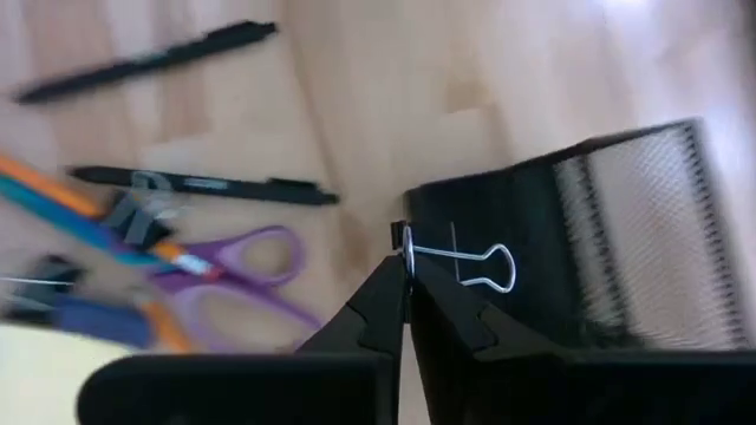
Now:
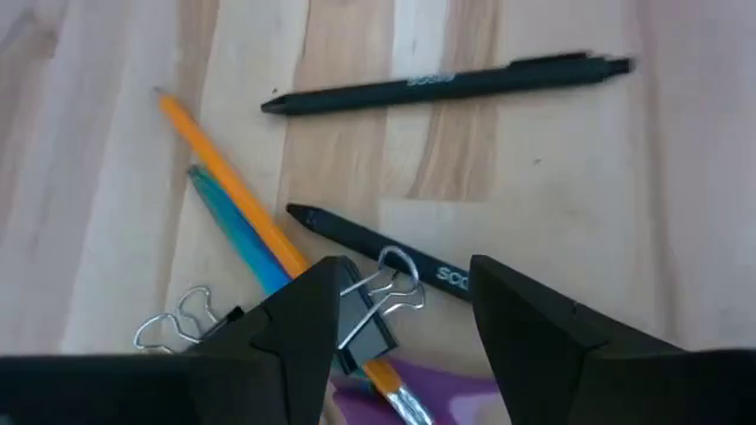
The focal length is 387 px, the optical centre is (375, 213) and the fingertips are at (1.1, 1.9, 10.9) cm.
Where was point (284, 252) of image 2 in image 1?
[81, 205]
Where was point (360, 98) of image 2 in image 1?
[98, 79]
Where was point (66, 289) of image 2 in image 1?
out of view
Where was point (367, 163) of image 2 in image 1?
[121, 124]
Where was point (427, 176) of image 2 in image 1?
[168, 124]
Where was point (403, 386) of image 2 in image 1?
[185, 253]
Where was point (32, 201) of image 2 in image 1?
out of view
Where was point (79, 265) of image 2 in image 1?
out of view
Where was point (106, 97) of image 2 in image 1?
out of view
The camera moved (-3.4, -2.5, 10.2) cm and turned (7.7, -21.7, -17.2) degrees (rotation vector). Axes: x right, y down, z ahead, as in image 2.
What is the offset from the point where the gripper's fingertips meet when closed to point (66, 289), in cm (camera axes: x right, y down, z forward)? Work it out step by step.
In image 1: out of view, so can't triangulate
Depth by eye ≈ 17.0 cm
Right of the camera ≈ -13.8 cm
Down from the camera ≈ 3.4 cm
From the fingertips = (right, down, depth) - fingertips = (-13.8, 3.4, 17.0) - (1.1, 1.9, 10.9) = (-14.9, 1.5, 6.1) cm
Would the fingertips close on that exact spot? no
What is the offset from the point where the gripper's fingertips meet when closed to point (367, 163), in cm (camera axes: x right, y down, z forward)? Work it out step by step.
In image 1: (121, 124)
Lens distortion: small
Corrected for the turn = (121, 124) rotated by (-7.7, 21.7, 17.2) degrees = (321, 146)
Parallax in x = 321 - 367 = -46 px
Pixels from centre = 321 - 375 = -54 px
Depth = (focal length × move right - pixels from centre × move ahead) / parallax = (387 × (-3.4) - (-54) × 10.2) / (-46) = (-1315.8 - (-550.8)) / (-46) = -765 / (-46) = 16.6 cm
Right of the camera = (x - centre x) × depth / focal length = (367 - 375) × 16.6 / 387 = -0.3 cm
Down from the camera = (y - centre y) × depth / focal length = (163 - 213) × 16.6 / 387 = -2.1 cm
From the fingertips = (right, down, depth) - fingertips = (-0.3, -2.1, 16.6) - (1.1, 1.9, 10.9) = (-1.4, -4.0, 5.7) cm
Would the fingertips close on that exact spot? no
